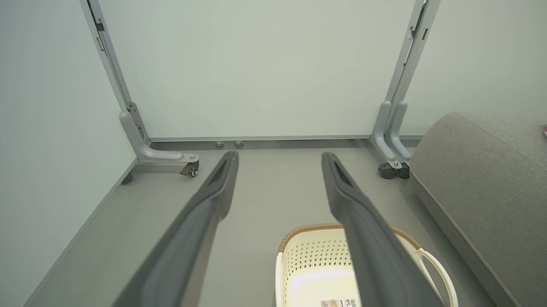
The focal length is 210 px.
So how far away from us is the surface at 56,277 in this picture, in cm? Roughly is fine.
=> around 49cm
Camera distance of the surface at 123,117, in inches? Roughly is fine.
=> around 25in
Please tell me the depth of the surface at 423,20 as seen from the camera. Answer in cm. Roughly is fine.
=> around 66cm
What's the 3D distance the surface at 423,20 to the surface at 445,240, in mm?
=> around 691mm
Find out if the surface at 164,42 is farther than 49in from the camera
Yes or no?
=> no
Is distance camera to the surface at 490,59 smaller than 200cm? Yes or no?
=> yes
